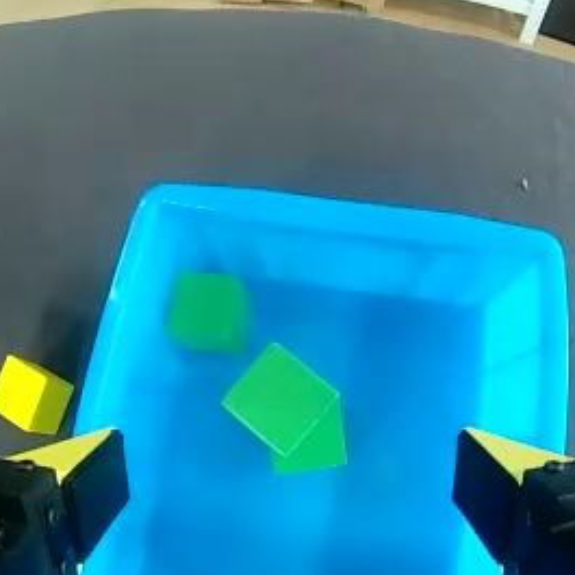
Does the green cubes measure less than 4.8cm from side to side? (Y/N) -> Y
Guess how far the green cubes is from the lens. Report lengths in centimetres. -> 14.9cm
